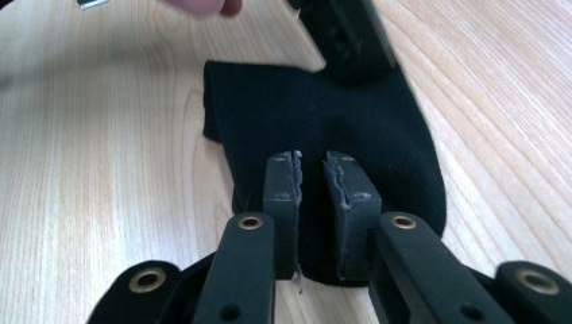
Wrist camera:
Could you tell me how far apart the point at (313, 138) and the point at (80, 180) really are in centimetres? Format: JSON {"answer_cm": 11.6}
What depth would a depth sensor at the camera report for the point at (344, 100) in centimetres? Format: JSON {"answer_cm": 10.3}
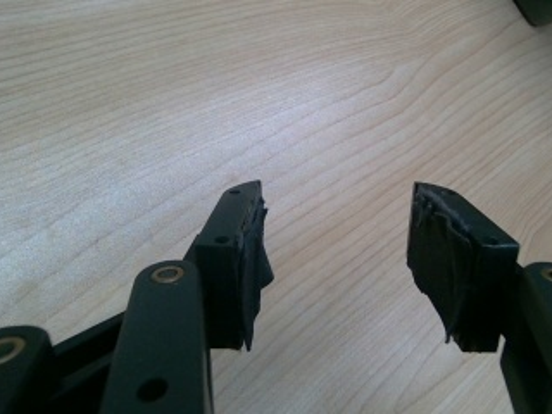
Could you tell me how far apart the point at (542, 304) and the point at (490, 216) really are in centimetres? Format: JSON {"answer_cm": 15.5}
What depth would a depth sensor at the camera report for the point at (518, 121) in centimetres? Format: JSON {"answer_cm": 22.3}
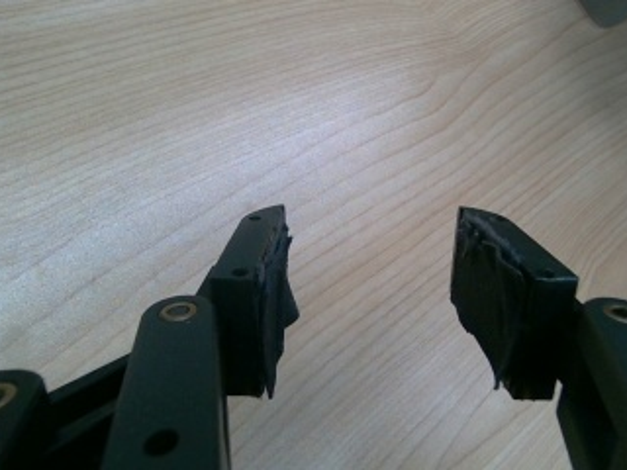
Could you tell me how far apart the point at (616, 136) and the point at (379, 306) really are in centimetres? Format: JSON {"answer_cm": 18.9}
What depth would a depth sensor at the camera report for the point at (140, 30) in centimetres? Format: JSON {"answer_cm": 15.0}
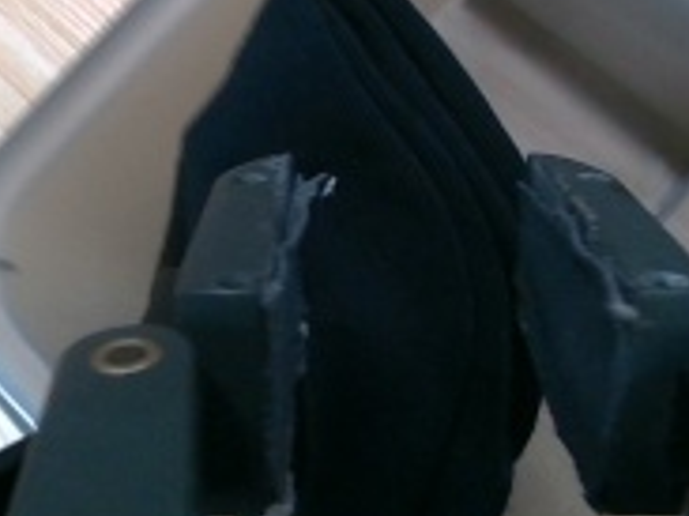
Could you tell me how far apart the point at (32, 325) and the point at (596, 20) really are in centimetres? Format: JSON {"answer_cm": 12.9}
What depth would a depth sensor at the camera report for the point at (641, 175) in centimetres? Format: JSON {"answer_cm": 18.8}
